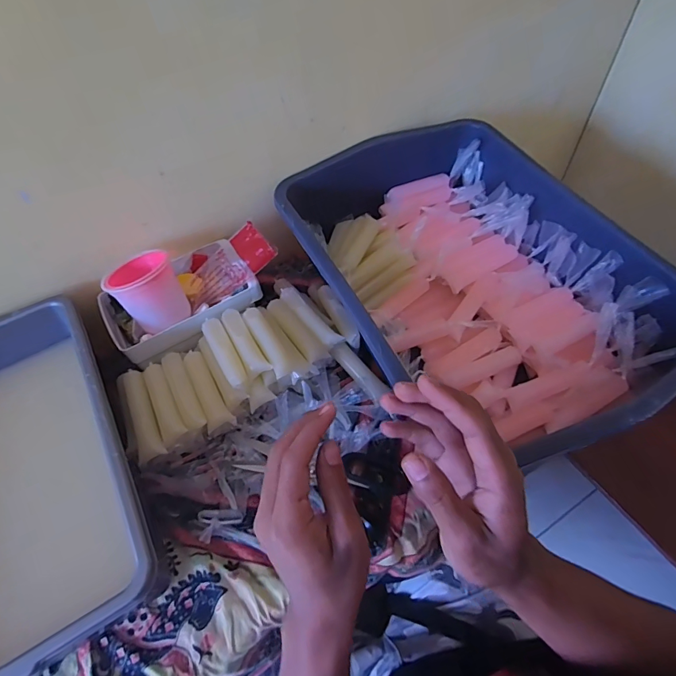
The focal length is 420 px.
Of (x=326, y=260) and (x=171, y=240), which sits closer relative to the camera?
(x=326, y=260)

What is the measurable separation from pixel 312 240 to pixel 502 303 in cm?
27.1

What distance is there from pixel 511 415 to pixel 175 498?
413mm

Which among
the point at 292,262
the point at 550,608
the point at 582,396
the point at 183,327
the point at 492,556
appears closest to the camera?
the point at 492,556

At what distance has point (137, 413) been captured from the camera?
1.638ft

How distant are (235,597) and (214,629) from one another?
0.108 ft

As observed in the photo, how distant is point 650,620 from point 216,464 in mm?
446

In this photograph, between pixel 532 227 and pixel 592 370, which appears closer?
pixel 592 370

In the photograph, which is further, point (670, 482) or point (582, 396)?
point (670, 482)

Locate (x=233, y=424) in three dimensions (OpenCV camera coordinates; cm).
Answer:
(-12.4, 10.4, 50.0)

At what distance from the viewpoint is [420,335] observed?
59.9 cm

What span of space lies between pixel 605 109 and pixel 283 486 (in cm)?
102.8

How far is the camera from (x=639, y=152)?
2.813ft

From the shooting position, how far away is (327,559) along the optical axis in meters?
0.277

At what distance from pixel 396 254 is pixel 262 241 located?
0.195m

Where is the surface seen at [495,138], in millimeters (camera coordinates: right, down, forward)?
(238, -301, 633)

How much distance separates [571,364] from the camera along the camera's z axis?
0.505 metres

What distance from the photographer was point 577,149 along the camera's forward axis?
97.5 cm

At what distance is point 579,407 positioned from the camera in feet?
1.578

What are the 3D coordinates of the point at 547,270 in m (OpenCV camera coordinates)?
(0.299, -0.096, 0.599)

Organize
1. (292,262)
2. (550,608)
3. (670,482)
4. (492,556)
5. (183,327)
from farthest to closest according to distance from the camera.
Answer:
1. (670,482)
2. (292,262)
3. (183,327)
4. (550,608)
5. (492,556)

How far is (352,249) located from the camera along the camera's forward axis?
609mm

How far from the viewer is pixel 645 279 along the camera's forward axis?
0.497 m
